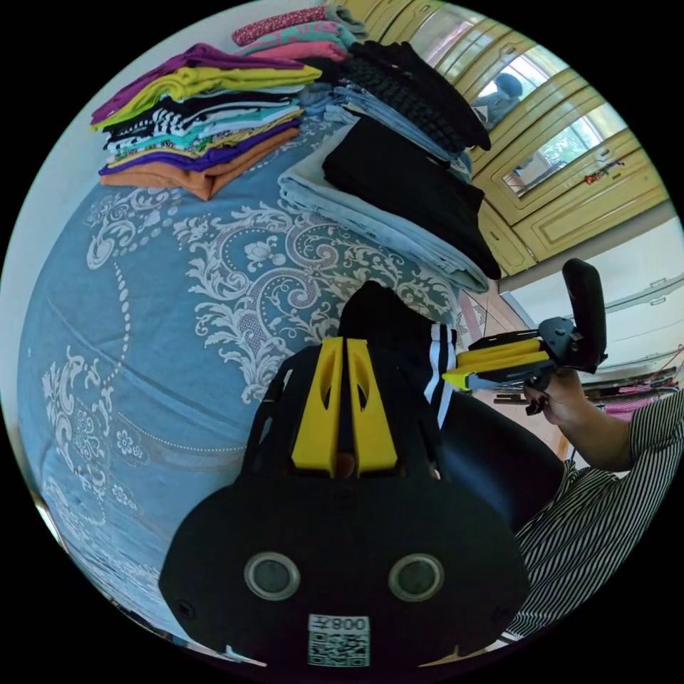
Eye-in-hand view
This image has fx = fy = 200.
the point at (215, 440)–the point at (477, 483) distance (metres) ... 0.631
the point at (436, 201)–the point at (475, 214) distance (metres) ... 0.310
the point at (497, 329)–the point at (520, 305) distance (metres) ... 0.622
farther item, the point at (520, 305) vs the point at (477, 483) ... point at (520, 305)
